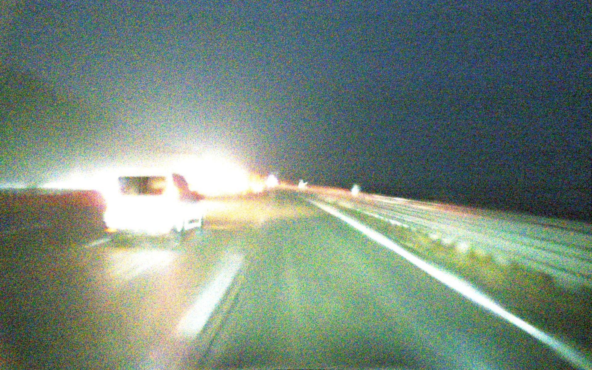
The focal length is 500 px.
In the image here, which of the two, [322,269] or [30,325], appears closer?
[30,325]

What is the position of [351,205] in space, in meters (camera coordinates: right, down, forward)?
(2.92, 1.30, 28.41)

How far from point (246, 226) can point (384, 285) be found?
10050mm

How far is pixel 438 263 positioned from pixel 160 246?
228 inches

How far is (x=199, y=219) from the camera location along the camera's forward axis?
1457 centimetres

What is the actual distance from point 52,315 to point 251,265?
4.08 meters

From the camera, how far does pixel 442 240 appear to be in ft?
39.2

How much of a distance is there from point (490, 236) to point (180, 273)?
5.51m

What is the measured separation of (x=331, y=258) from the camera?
10229 millimetres

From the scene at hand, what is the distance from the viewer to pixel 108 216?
1068 centimetres

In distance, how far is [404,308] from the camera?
243 inches

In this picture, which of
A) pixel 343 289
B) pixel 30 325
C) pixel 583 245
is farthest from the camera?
pixel 343 289

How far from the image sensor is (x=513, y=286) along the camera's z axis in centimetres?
731

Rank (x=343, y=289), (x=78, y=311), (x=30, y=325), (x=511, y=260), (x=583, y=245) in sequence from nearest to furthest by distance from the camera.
(x=30, y=325), (x=78, y=311), (x=583, y=245), (x=343, y=289), (x=511, y=260)

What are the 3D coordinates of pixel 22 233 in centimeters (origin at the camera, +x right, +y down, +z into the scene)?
(-879, 154, 1569)

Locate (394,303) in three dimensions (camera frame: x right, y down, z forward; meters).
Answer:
(1.22, 1.51, 6.50)

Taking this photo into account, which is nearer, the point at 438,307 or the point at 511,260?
the point at 438,307

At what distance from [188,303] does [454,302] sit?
11.4ft

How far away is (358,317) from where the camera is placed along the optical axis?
19.3 feet

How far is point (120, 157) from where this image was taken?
1063 cm

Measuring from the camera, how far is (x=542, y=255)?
7315mm

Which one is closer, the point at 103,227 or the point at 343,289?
the point at 343,289

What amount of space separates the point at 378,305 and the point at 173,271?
12.8 feet
